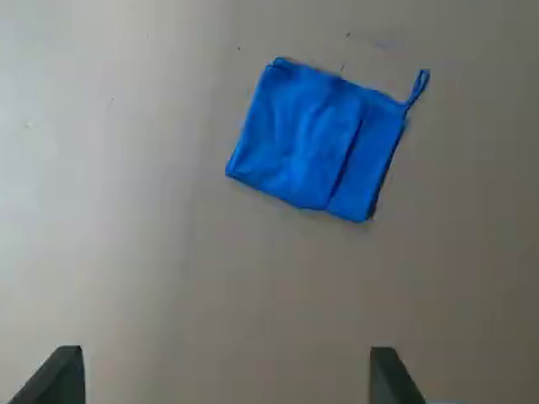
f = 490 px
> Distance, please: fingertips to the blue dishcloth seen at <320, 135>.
roughly 41.1cm
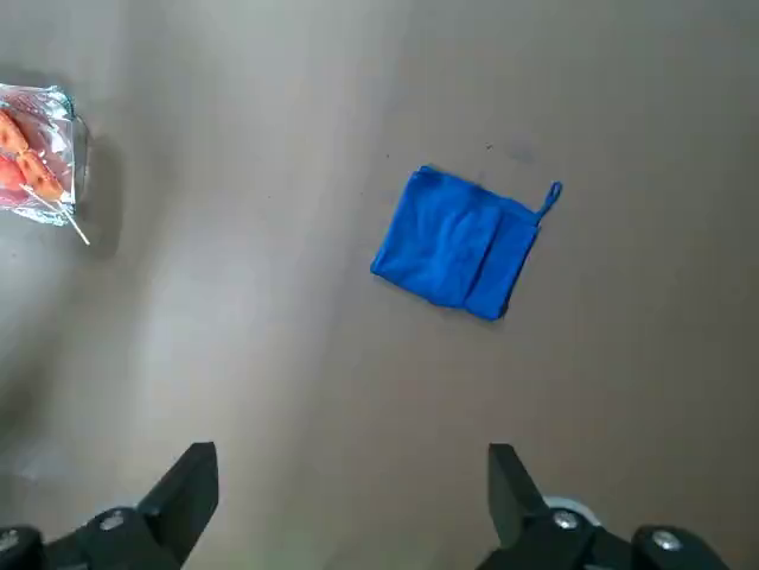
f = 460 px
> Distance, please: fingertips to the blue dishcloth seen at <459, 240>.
roughly 43.4cm
